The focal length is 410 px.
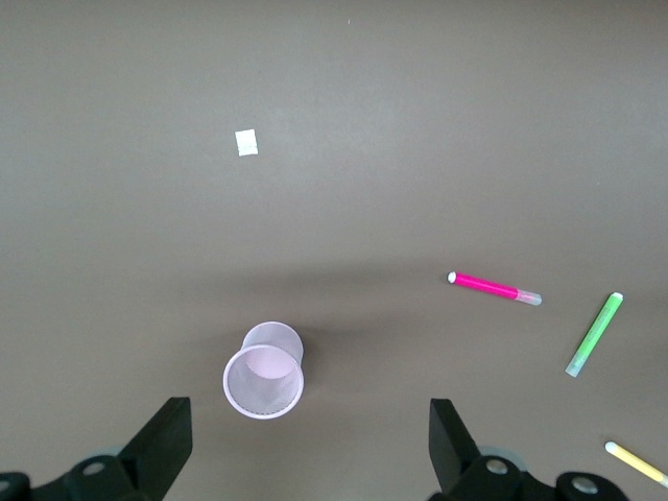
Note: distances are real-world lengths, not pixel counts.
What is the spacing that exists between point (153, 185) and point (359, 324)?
0.321 m

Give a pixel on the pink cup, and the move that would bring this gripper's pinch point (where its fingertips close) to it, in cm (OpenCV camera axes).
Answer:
(263, 372), offset (-8.8, 9.4, 37.5)

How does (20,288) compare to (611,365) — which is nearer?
(20,288)

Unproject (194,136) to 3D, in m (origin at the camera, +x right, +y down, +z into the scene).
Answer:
(-0.178, -0.148, 0.502)

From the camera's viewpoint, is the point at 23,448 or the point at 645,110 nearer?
the point at 645,110

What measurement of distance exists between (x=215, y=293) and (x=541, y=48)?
518 mm

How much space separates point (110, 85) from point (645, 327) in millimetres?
775

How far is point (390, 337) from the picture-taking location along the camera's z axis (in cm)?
55.0

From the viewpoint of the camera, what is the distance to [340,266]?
533mm

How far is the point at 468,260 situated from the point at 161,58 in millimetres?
462

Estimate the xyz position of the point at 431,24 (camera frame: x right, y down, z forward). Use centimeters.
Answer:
(11.5, -28.2, 49.1)

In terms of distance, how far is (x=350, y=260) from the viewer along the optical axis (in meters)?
0.532

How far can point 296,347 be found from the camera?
51.7cm

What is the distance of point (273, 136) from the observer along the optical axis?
505 mm

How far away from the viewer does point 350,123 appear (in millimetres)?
506

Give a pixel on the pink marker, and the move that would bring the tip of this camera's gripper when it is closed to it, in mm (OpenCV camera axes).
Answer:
(495, 287), offset (221, -19, 374)

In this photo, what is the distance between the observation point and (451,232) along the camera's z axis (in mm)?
532

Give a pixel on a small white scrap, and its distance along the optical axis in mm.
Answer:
(246, 143), 506 mm

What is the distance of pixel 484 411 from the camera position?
22.52 inches
